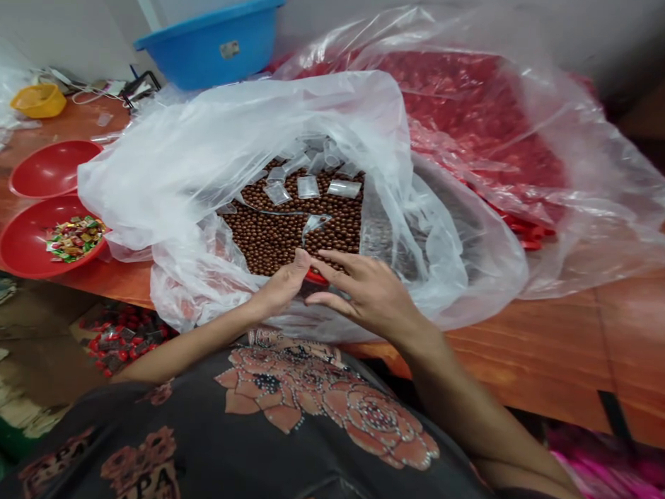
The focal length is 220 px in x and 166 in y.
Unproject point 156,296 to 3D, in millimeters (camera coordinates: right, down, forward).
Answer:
(-263, 100, 275)

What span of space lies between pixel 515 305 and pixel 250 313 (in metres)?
0.463

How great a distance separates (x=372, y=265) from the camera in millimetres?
295

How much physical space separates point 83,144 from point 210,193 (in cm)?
48.1

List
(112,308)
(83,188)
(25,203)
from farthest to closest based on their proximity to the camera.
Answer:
(112,308), (25,203), (83,188)

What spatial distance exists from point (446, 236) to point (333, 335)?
25.1cm

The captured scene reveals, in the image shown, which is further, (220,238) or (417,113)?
(417,113)

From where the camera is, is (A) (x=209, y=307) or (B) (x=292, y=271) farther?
(A) (x=209, y=307)

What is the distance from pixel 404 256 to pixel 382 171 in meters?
0.170

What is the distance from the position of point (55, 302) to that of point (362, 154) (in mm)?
1050

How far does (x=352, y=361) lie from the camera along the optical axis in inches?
13.58

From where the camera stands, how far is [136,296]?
1.147ft

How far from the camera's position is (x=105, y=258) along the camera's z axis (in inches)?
13.80

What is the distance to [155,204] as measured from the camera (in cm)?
26.0

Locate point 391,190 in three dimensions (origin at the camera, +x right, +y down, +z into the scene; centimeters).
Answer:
(7.8, -11.7, 38.5)

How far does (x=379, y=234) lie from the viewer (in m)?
0.422

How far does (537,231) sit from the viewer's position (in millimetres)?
564

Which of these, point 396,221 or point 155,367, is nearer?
point 155,367

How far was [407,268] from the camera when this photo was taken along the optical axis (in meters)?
0.391

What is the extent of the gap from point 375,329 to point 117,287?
19.25 inches

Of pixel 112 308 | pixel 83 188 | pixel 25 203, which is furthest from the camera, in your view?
pixel 112 308

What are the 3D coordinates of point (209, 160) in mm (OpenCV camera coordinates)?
(-169, -171, 277)

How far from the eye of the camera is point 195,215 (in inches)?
11.82
